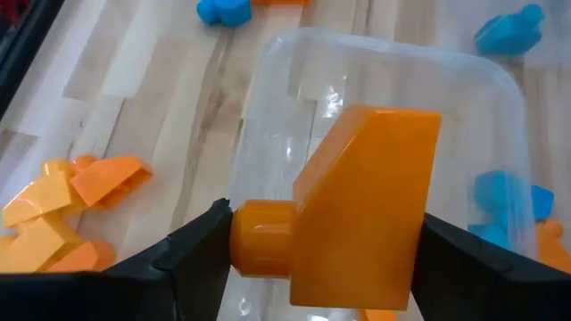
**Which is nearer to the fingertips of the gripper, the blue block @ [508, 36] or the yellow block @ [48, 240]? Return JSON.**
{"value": "yellow block"}

